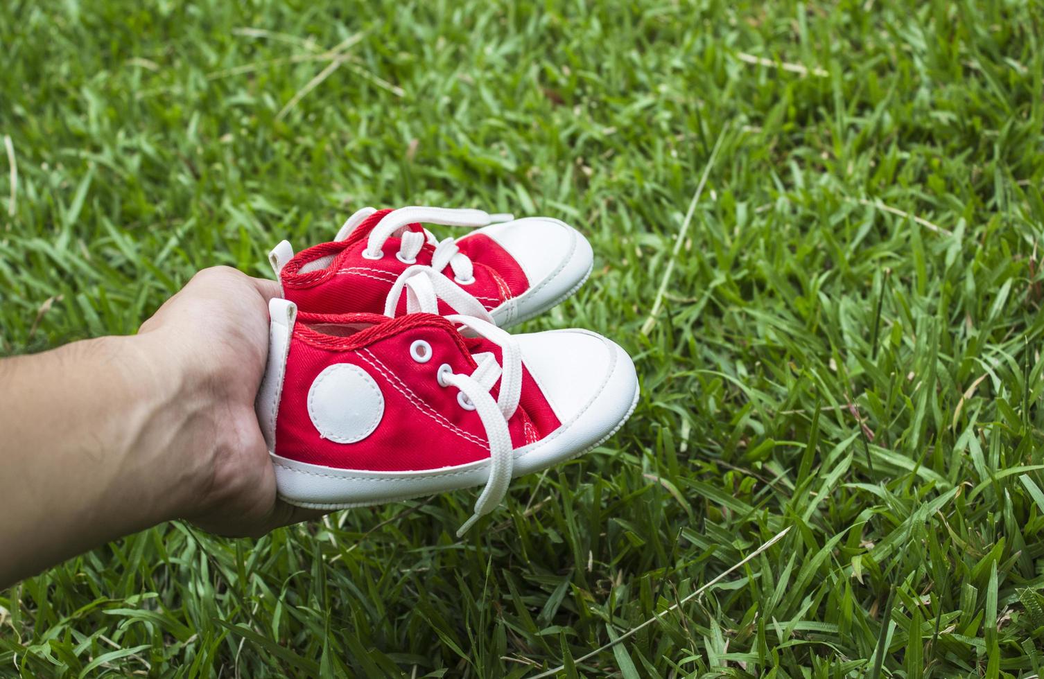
| the surface at (304, 349) camera depth (centimeters) | 39 |
| measured distance the pair of red shoes seen at (432, 361) to the white rubber toe cap seen at (577, 391) (centimeters) | 5 |
| depth of the white rubber toe cap seen at (577, 391) (centimeters) | 41 |
| which farther the white rubber sole seen at (468, 474) vs the surface at (136, 478) | white rubber sole seen at (468, 474) |
